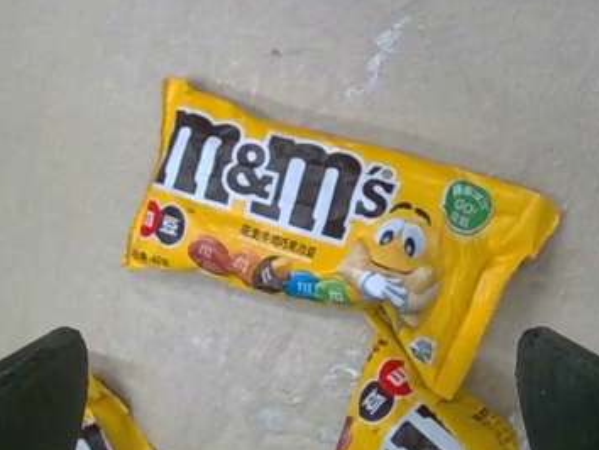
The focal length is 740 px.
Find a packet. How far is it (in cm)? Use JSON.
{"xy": [329, 220], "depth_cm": 21.4}
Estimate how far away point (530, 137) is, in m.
0.21
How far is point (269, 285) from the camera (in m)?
0.22
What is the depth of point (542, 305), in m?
0.22
